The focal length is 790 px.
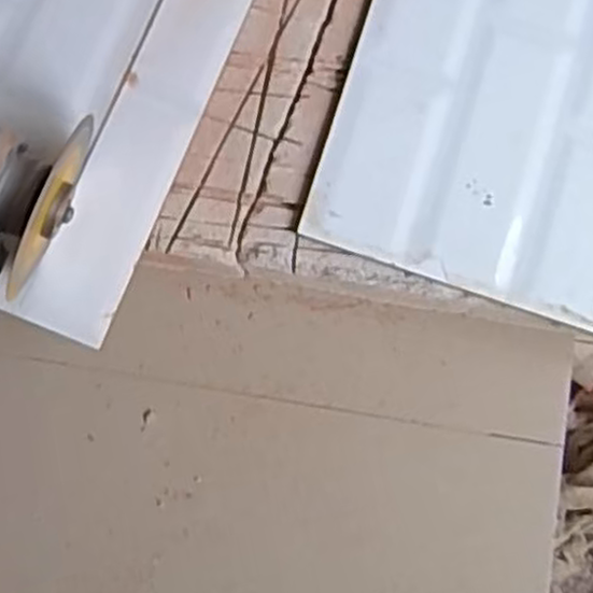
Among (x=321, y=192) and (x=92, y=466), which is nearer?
(x=321, y=192)

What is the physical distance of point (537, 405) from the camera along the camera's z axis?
0.537 metres

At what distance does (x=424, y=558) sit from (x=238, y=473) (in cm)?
13.1

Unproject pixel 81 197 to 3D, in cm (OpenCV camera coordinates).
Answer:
(-12.0, -5.6, 43.3)

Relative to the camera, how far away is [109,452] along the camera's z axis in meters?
0.507

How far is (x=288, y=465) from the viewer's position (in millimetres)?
516

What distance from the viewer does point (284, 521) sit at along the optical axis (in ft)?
1.690

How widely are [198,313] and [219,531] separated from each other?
0.138 m

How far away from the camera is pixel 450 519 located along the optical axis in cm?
52.8

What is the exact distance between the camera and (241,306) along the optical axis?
1.710ft

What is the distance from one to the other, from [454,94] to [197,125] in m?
0.152

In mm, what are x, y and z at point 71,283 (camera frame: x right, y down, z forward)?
(-125, -8, 431)

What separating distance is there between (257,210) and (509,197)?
14.6 centimetres

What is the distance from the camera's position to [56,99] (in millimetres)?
436

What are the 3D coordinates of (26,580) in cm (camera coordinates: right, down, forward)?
(-16.9, 17.6, 49.6)

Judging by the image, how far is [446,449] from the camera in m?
0.530

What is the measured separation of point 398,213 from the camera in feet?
1.482

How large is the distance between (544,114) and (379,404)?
0.679 feet

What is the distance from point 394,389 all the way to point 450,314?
2.44 inches
